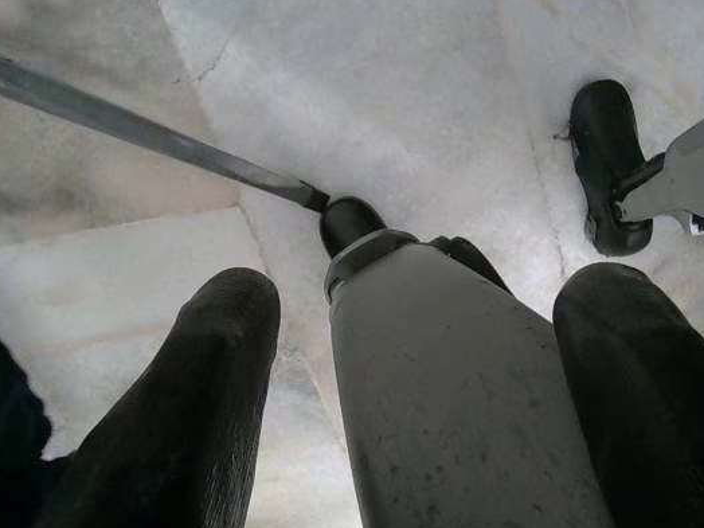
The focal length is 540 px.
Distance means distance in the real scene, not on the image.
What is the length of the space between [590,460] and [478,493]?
0.018m

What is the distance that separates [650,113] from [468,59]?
8.34 inches

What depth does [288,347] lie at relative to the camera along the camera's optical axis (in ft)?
2.002

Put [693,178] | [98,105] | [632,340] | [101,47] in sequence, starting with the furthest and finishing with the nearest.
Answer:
[101,47] > [693,178] > [98,105] > [632,340]

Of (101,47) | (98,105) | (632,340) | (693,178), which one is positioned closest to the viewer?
(632,340)

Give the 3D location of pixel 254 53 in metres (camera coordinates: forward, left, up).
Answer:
(0.542, 0.096, 0.209)

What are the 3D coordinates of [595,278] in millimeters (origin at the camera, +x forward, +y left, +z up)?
(88, -41, -2)

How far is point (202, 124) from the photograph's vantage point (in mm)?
560

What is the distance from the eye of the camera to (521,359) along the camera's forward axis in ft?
0.346

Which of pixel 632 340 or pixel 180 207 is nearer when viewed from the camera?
pixel 632 340

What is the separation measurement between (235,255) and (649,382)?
1.787ft

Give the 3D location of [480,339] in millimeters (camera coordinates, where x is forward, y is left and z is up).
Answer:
(118, -29, -17)

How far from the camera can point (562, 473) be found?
82 millimetres

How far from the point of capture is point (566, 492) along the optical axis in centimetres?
7.9

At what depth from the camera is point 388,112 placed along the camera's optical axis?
0.563 meters

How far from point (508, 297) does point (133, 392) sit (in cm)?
9.5

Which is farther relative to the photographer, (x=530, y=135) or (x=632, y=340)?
(x=530, y=135)

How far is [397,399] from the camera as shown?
114mm

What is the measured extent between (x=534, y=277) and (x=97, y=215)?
48.2cm

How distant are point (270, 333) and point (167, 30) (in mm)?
525

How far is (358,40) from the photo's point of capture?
1.788ft

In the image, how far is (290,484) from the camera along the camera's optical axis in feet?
2.106

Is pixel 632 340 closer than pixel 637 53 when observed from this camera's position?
Yes
